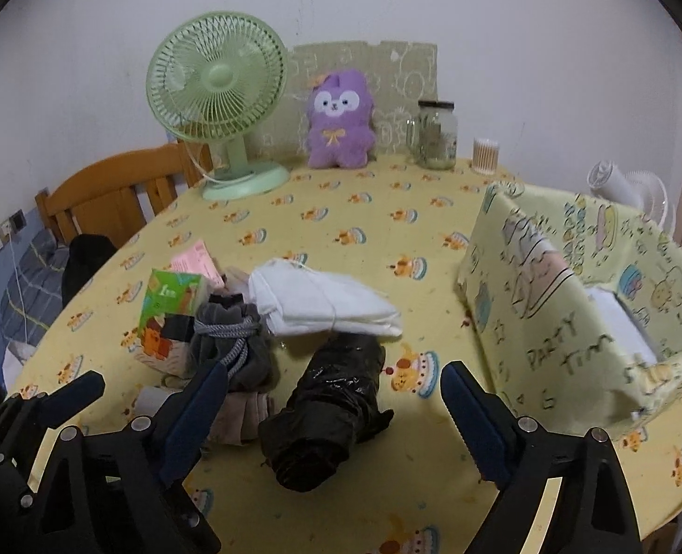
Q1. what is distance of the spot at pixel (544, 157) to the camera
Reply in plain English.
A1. From the viewpoint of this photo, the spot at pixel (544, 157) is 556 millimetres away.

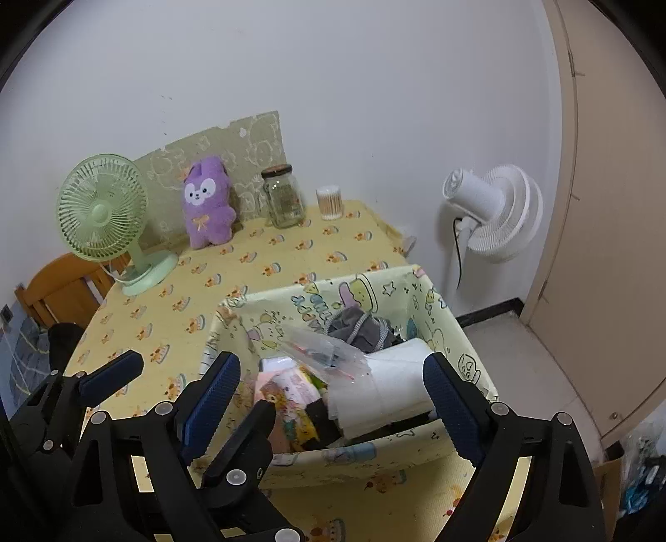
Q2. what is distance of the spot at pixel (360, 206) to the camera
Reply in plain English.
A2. From the viewpoint of this photo, the spot at pixel (360, 206) is 630 millimetres away.

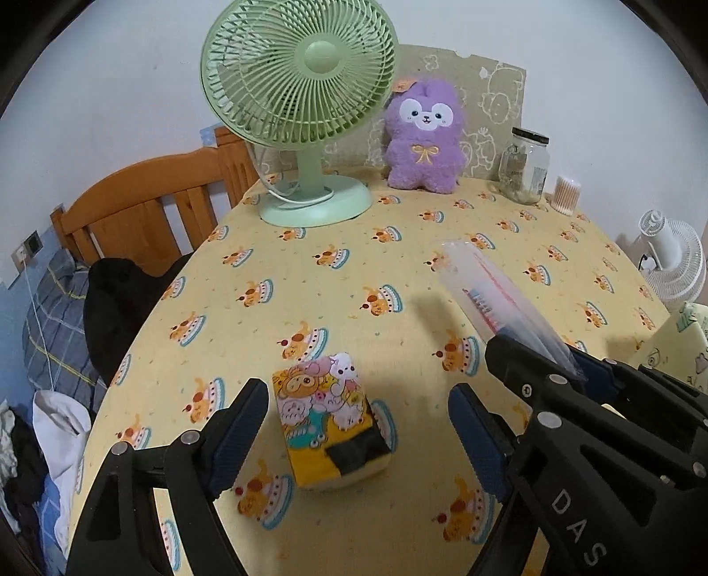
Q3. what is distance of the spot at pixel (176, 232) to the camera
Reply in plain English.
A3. From the viewpoint of this photo, the spot at pixel (176, 232) is 600 millimetres away.

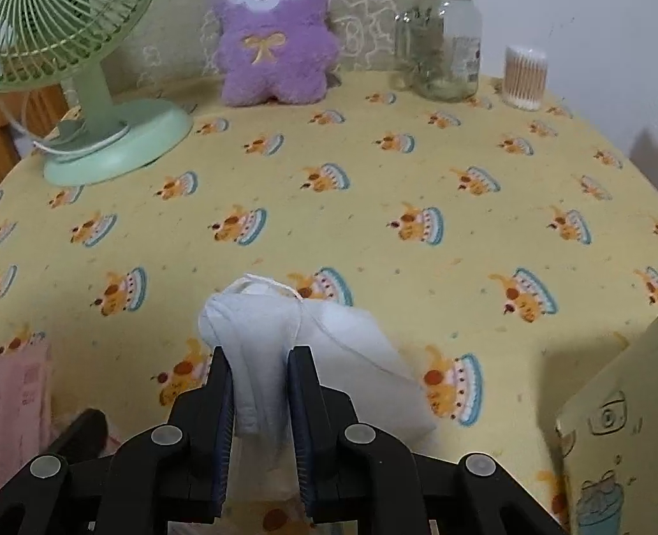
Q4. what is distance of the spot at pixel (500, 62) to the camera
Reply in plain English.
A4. From the viewpoint of this photo, the spot at pixel (500, 62) is 471 millimetres away.

